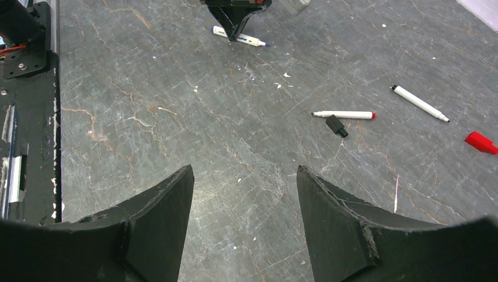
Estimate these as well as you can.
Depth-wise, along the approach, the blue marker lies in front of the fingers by 33.1 centimeters.
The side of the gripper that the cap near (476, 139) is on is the right.
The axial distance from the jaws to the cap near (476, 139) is 12.1 centimeters.
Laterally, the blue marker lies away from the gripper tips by 0.4 centimeters left.
